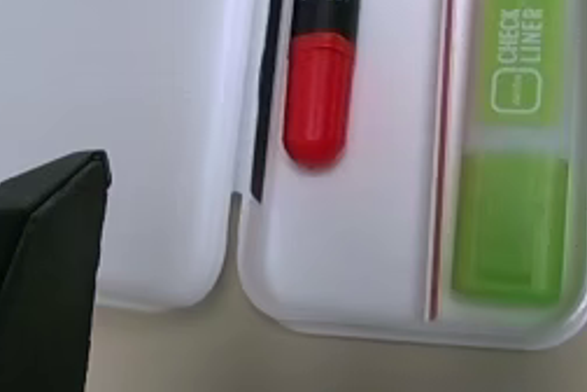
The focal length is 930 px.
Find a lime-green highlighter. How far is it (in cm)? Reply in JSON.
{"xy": [522, 59], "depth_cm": 23.1}
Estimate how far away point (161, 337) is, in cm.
24.0
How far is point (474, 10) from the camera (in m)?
0.24
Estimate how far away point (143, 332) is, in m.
0.24
